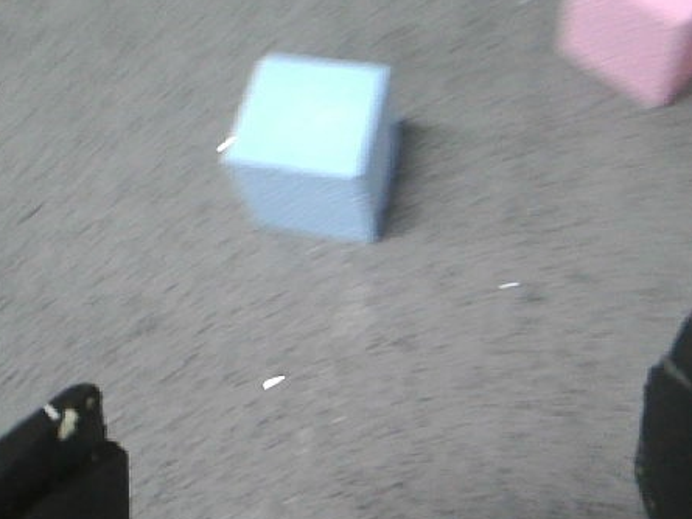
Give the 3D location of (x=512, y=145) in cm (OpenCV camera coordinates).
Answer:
(8.3, -5.7, 37.7)

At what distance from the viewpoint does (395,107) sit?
1.297 feet

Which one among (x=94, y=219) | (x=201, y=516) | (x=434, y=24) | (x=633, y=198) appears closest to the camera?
(x=201, y=516)

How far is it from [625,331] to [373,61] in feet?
0.632

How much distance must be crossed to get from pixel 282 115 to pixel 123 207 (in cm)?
10.8

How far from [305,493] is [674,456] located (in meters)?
0.229

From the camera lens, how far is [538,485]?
30.4cm

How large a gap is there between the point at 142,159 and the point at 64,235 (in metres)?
0.054

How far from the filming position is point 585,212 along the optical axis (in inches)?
13.97

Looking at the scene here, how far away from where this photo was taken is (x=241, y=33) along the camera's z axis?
43.2 centimetres

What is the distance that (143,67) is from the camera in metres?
0.428

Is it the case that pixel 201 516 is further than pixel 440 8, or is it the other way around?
pixel 440 8

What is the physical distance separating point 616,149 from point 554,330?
0.329 feet

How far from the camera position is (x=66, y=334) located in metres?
0.358

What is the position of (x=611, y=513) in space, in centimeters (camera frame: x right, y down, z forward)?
(10.1, 9.6, 29.6)

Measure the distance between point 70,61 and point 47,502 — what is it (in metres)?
0.389

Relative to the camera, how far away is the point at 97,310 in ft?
1.185

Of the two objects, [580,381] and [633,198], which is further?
[633,198]

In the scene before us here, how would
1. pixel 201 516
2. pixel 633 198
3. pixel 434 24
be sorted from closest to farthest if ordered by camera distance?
pixel 201 516 < pixel 633 198 < pixel 434 24

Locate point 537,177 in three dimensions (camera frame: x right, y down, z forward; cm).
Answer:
(9.2, -3.9, 36.7)

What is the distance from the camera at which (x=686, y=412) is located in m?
0.100

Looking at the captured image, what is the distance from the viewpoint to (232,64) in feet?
1.382

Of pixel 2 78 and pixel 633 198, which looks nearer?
pixel 633 198
